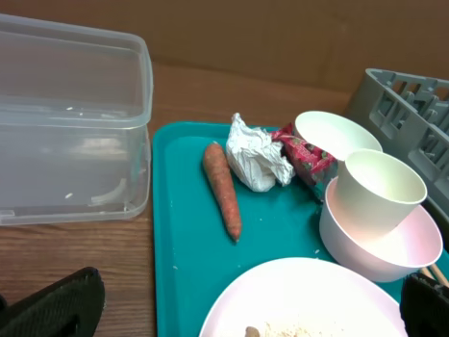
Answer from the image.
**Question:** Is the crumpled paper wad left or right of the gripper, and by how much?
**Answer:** right: 0.5 cm

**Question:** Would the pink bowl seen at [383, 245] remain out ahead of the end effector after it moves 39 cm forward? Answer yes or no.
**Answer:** no

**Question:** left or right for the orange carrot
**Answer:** left

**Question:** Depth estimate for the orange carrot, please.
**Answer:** 32.1 cm

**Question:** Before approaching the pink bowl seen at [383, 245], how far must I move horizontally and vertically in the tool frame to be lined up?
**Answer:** right: 13.2 cm, then down: 13.2 cm

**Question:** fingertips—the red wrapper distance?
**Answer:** 26.7 cm

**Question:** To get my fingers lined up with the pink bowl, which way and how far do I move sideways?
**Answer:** right: 13.2 cm

